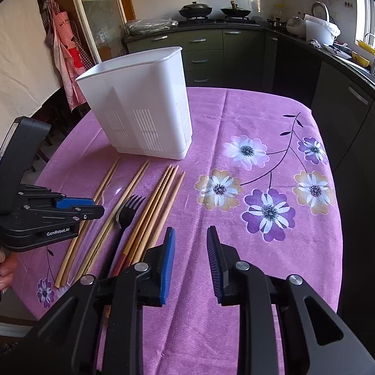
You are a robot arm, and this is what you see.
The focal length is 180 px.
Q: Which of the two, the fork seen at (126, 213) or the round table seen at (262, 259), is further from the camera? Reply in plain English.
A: The fork is the more distant one.
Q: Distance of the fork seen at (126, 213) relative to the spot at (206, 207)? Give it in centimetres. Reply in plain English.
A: Best guess: 10.5 cm.
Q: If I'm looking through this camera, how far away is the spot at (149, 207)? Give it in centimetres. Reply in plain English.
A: Around 23.1 cm.
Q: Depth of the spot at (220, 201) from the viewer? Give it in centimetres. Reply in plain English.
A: Looks like 22.4 cm.
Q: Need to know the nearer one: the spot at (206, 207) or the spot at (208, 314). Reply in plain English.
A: The spot at (208, 314) is the nearer one.
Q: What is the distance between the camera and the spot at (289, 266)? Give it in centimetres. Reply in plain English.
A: Maybe 16.5 cm.
